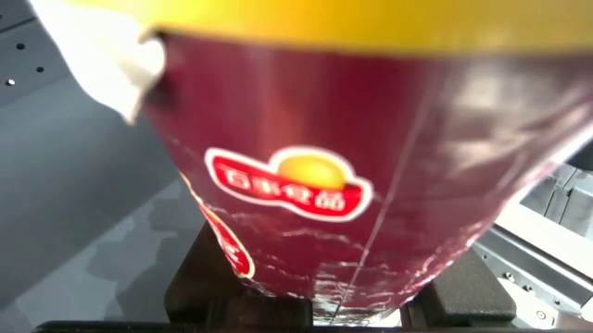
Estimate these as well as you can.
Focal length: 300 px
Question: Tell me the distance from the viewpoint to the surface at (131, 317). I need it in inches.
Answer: 7.6

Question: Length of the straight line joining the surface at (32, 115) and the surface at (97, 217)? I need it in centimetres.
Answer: 11.3

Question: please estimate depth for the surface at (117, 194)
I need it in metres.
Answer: 0.231

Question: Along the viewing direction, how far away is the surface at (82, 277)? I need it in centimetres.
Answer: 20.1

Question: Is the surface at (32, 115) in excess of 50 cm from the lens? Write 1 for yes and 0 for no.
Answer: 0

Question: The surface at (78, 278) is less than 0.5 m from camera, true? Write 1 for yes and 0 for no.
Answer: 1

